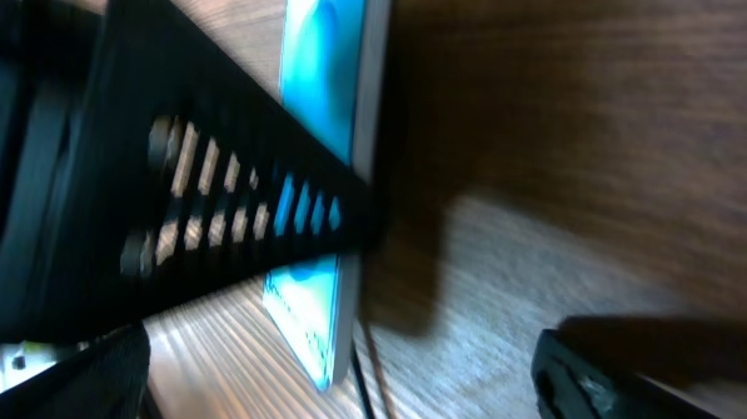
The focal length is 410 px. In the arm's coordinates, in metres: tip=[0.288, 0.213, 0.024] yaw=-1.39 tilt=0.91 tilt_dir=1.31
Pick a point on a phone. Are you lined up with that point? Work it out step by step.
Phone: pixel (339, 4)
Spot straight below the gripper: (442, 310)
Gap right in the image ≈ -0.028 m
Gap up in the image ≈ 0.092 m
Image right, in the arm's axes = (cos(yaw), sin(yaw)) = (cos(-1.39), sin(-1.39)) = (0.180, -0.984)
Image up, in the arm's axes = (-sin(yaw), cos(yaw)) = (0.984, 0.180)
Move = gap right × image right + gap up × image up = -0.028 × (0.180, -0.984) + 0.092 × (0.984, 0.180) = (0.085, 0.044) m
Target = tip + move = (0.288, 0.213) + (0.085, 0.044) = (0.373, 0.257) m
Distance to move = √(0.085² + 0.044²) = 0.096 m
Lined up (within 0.02 m)? 0.096 ≥ 0.02, so no
